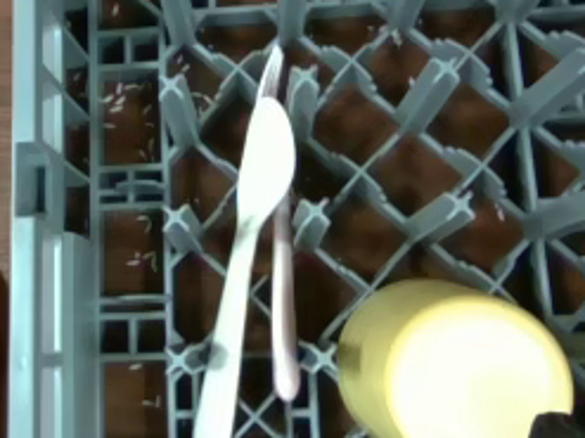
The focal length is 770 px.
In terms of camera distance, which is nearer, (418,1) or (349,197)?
(418,1)

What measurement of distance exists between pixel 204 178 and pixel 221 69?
54mm

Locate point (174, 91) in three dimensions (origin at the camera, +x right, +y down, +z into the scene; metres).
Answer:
(-0.052, -0.056, 0.331)

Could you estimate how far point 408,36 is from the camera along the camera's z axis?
383mm

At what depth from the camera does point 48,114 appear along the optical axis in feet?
1.020

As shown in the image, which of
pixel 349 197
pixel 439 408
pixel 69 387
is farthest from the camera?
pixel 349 197

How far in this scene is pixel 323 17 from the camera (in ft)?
1.281

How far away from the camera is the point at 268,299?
1.161ft

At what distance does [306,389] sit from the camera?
356 mm

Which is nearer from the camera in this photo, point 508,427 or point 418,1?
point 508,427

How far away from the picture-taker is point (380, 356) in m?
0.270

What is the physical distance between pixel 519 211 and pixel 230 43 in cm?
15.7

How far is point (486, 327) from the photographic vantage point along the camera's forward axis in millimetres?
259

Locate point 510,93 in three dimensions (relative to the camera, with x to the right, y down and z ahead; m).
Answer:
(0.100, -0.060, 0.381)

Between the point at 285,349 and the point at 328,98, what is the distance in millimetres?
122

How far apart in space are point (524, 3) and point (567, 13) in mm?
33

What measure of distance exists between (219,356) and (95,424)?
0.227ft

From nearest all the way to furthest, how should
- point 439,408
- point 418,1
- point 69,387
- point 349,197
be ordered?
point 439,408 → point 69,387 → point 418,1 → point 349,197

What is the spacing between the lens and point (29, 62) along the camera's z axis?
0.284m

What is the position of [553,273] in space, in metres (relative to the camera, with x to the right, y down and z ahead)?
(0.113, 0.023, 0.369)

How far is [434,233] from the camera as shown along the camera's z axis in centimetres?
33.0

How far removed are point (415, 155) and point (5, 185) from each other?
204mm

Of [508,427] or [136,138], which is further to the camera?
[136,138]
